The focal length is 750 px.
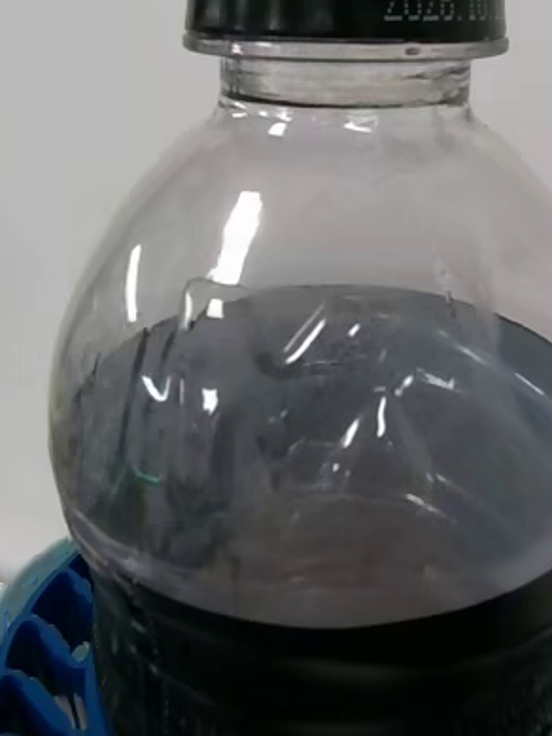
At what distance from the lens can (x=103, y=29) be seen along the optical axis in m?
0.448

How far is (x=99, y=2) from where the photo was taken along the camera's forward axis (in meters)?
0.442

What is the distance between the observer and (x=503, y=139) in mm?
304

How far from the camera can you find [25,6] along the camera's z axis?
49.1cm

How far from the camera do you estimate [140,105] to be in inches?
17.72

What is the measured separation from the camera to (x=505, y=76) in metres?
0.294

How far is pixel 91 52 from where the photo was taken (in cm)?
46.3

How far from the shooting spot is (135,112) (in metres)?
0.456
